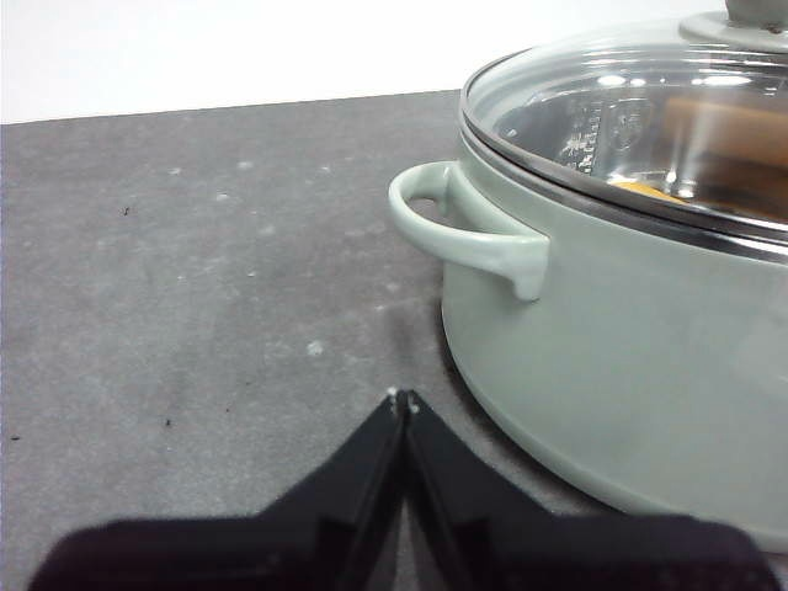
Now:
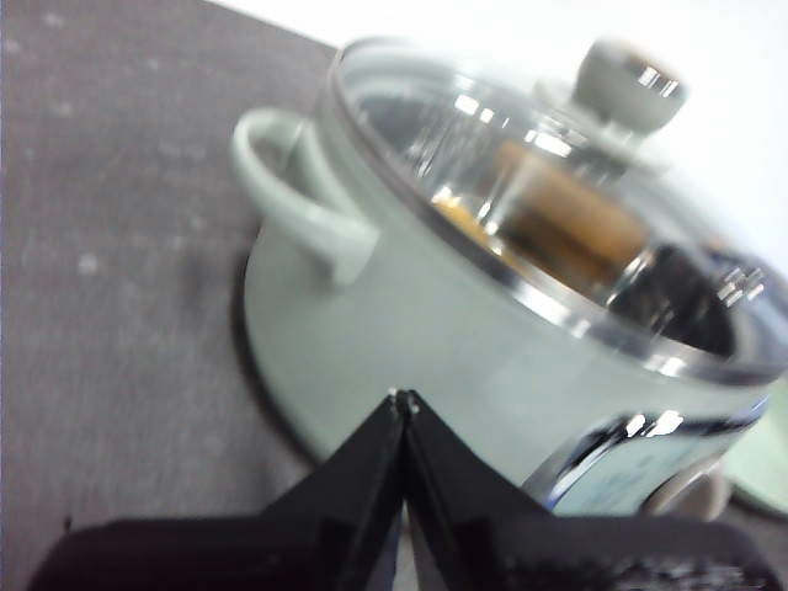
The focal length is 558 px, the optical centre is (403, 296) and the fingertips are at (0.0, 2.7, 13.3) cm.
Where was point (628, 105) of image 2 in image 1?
out of view
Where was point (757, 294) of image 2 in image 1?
out of view
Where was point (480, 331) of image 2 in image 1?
[705, 303]
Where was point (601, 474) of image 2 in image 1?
out of view
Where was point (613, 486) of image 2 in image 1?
out of view
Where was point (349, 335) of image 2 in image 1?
[555, 348]
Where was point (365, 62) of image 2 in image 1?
[492, 85]
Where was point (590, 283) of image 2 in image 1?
out of view
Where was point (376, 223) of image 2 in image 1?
[543, 230]
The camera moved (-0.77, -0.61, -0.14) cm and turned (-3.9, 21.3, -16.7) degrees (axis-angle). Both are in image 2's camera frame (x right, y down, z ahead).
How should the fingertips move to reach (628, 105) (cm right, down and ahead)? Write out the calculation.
In image 1: out of view, so can't triangulate
Estimated depth ≈ 22.6 cm
Right of the camera = (x - centre x) × depth / focal length = (628 - 403) × 22.6 / 558 = 9.1 cm
Down from the camera = (y - centre y) × depth / focal length = (105 - 296) × 22.6 / 558 = -7.7 cm
From the fingertips = (right, down, depth) - fingertips = (9.1, -7.7, 22.6) - (0.0, 2.7, 13.3) = (9.1, -10.4, 9.3) cm
Would the fingertips close on that exact spot? no
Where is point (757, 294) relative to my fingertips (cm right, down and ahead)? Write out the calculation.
In image 1: out of view, so can't triangulate
Estimated depth ≈ 27.2 cm
Right of the camera = (x - centre x) × depth / focal length = (757 - 403) × 27.2 / 558 = 17.3 cm
Down from the camera = (y - centre y) × depth / focal length = (294 - 296) × 27.2 / 558 = -0.1 cm
From the fingertips = (right, down, depth) - fingertips = (17.3, -0.1, 27.2) - (0.0, 2.7, 13.3) = (17.3, -2.8, 13.9) cm
Would the fingertips close on that exact spot? no
